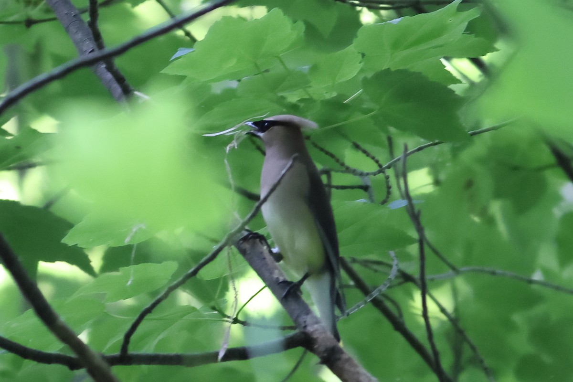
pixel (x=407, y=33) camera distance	649mm
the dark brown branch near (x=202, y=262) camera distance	581mm
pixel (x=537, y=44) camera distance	382mm
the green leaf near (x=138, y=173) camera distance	419mm
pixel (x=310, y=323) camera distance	693mm
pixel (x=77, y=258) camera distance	757mm
